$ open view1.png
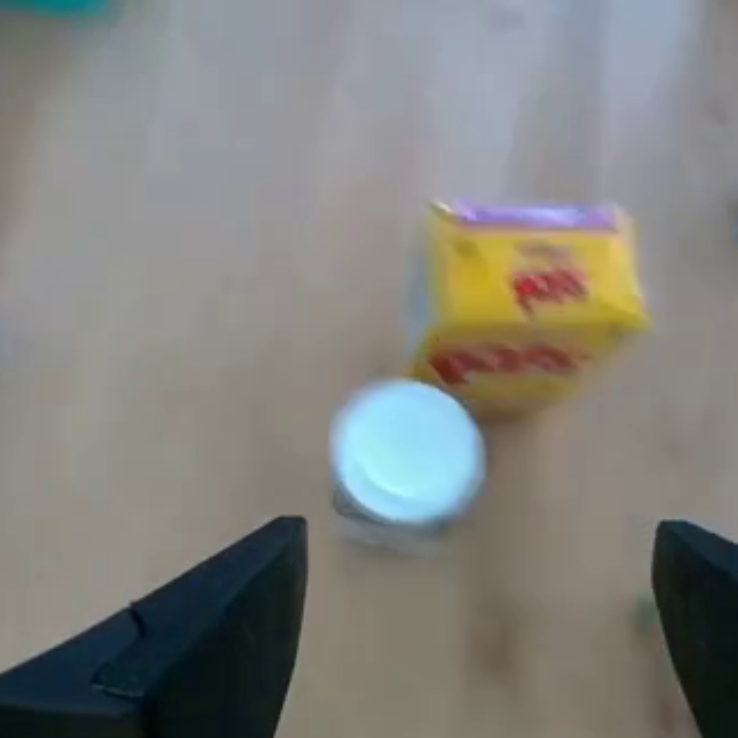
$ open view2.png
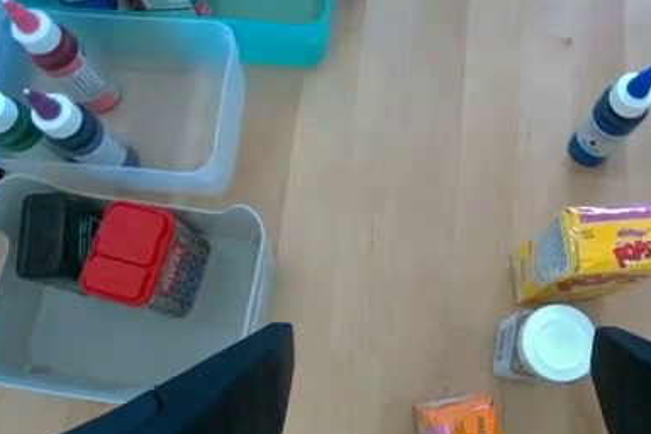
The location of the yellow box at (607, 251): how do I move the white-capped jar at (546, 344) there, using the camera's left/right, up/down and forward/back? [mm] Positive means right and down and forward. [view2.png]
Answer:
[+33, -54, -6]
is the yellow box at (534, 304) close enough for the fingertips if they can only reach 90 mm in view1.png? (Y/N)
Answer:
N
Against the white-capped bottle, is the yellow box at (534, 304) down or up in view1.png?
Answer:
up
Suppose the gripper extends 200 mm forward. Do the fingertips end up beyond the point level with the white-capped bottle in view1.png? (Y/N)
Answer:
Y
